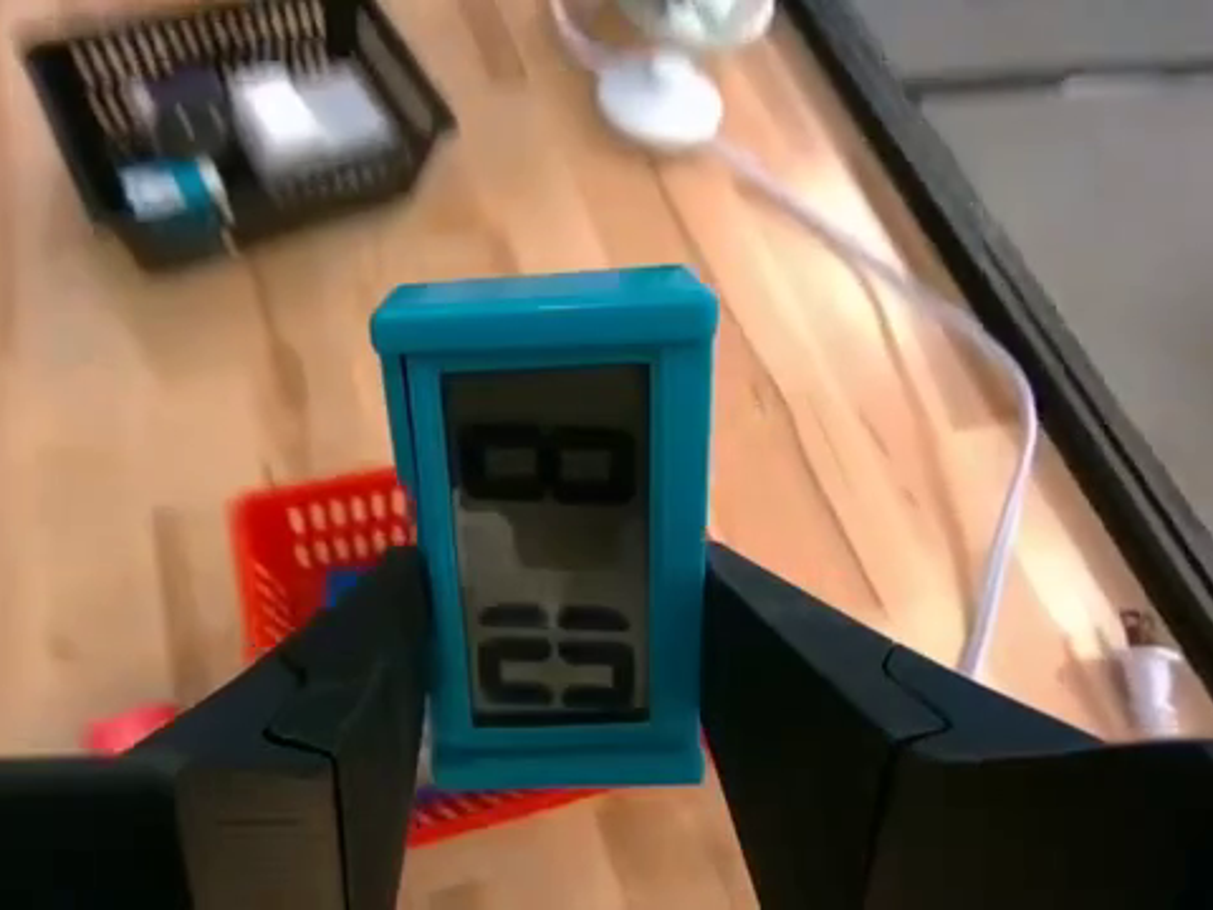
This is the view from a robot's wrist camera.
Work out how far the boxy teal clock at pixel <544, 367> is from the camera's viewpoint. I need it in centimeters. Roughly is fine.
9 centimeters
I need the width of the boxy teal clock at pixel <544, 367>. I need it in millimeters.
31 millimeters
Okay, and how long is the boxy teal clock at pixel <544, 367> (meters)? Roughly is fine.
0.06 meters
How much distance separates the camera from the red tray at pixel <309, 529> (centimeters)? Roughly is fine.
28 centimeters
